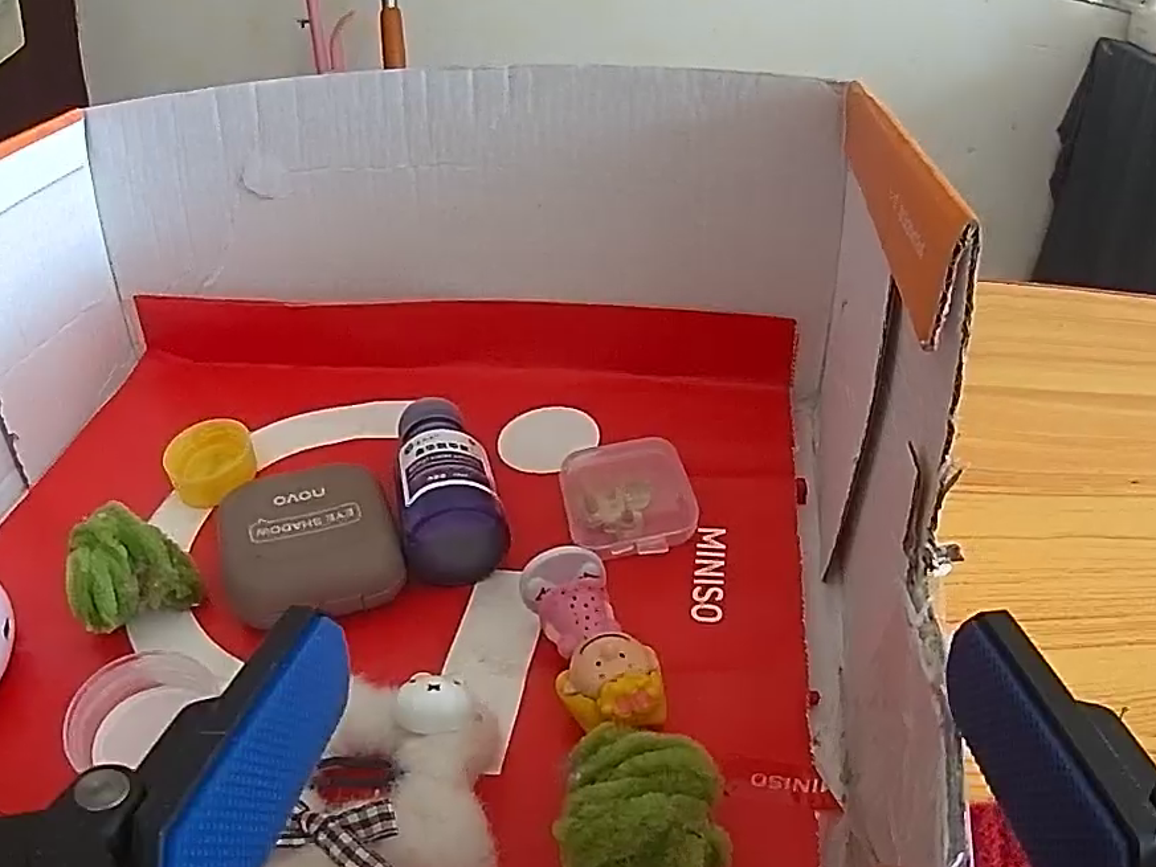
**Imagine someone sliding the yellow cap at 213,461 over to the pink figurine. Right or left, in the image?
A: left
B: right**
B: right

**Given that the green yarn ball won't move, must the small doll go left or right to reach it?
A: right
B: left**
B: left

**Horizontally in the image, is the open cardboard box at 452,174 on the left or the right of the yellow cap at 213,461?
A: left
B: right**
B: right

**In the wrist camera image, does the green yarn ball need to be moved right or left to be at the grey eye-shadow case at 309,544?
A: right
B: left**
A: right

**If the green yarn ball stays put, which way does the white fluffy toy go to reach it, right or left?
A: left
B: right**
A: left

